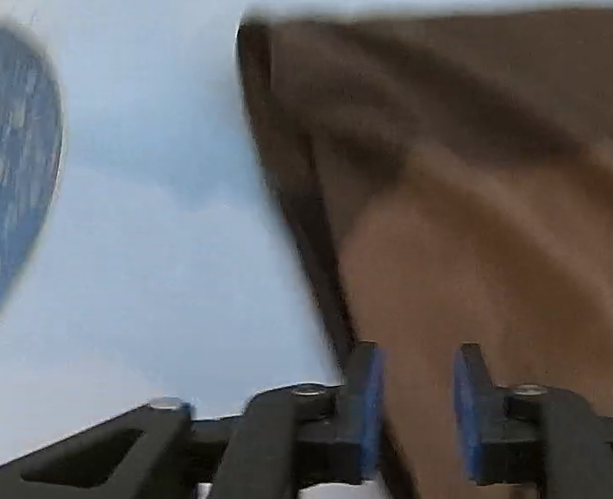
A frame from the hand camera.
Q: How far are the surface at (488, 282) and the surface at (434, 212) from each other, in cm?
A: 3.0 cm
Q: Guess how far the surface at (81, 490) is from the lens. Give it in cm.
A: 7.2 cm
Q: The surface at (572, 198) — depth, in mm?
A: 217 mm
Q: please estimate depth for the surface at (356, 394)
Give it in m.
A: 0.107 m
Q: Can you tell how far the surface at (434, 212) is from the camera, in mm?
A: 211 mm
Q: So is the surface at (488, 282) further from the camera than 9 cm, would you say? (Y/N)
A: Y
